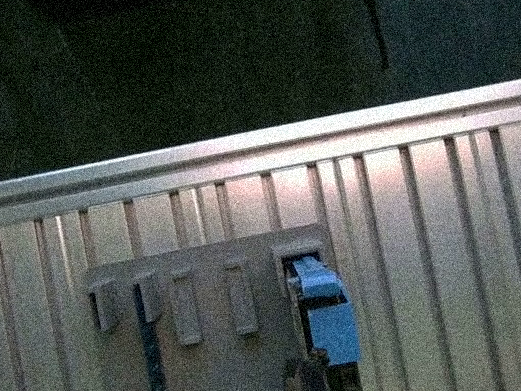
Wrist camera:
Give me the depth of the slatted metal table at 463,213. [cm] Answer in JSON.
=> {"answer_cm": 33.5}
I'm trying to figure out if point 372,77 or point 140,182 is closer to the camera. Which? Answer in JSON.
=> {"answer": "point 140,182"}
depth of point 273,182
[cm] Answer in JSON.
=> {"answer_cm": 34.2}
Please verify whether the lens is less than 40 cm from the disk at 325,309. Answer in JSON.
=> {"answer": true}
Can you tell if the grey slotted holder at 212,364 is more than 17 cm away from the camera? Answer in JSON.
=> {"answer": true}
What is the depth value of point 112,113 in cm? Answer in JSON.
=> {"answer_cm": 117.9}
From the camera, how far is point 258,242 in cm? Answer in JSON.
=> {"answer_cm": 33.3}
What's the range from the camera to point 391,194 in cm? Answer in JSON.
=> {"answer_cm": 33.8}
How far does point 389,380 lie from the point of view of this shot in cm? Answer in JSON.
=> {"answer_cm": 33.0}
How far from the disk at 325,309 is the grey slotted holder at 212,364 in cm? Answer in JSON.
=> {"answer_cm": 18.6}
